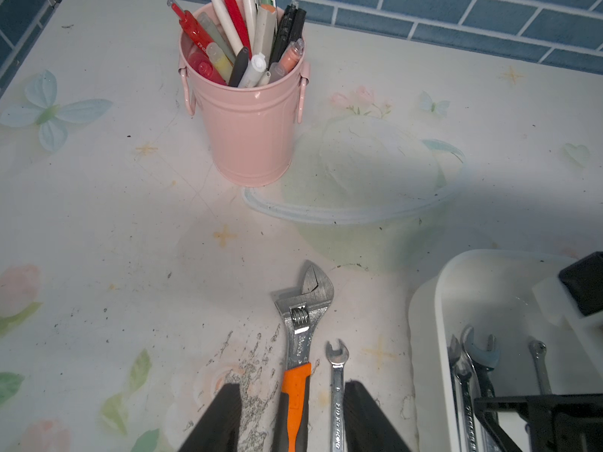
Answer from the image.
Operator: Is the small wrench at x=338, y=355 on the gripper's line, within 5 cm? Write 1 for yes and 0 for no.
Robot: 0
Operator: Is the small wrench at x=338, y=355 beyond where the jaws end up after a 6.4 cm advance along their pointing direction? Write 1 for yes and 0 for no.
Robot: 1
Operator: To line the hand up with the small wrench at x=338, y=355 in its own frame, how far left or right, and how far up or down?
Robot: right 4.3 cm / down 10.4 cm
